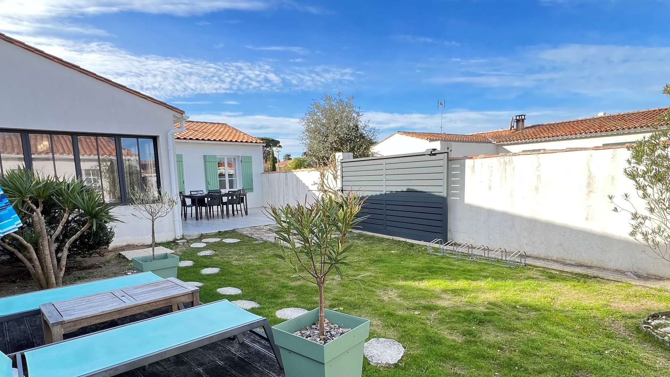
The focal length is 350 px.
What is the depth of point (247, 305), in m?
4.277
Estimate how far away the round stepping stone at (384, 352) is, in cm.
310.4
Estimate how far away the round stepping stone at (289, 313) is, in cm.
398.2
